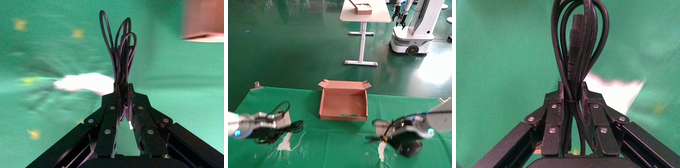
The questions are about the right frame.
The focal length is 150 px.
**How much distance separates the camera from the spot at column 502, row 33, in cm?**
The spot at column 502, row 33 sits about 26.4 cm away.

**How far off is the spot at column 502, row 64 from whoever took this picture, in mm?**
About 275 mm from the camera.

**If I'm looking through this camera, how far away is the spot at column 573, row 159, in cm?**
The spot at column 573, row 159 sits about 7.0 cm away.

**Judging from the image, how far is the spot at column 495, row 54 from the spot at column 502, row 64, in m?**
Approximately 0.022 m.

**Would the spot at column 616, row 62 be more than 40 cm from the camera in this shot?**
No

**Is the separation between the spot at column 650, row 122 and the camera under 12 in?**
Yes

